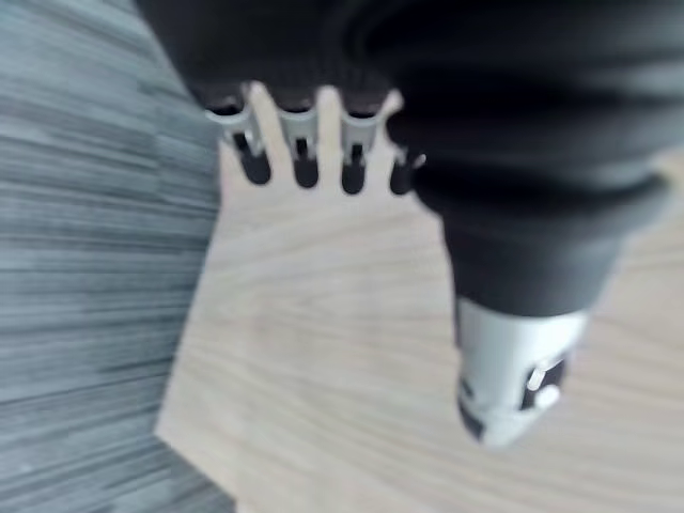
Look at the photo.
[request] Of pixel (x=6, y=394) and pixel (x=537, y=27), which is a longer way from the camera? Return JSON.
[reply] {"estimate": "pixel (x=6, y=394)"}
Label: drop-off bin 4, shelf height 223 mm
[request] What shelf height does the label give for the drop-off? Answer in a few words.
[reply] 223 mm
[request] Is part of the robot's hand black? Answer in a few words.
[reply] Yes, part of it is black.
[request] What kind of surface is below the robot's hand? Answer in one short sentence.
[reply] It is a pale surface with a wood-grain pattern.
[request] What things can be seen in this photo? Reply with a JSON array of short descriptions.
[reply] ["black and silver robotic hand parts", "light wood-grain surface", "grey streaked carpet"]
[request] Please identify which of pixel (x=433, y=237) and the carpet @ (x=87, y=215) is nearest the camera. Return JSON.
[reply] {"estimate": "pixel (x=433, y=237)"}
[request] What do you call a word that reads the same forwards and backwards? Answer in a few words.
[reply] A palindrome
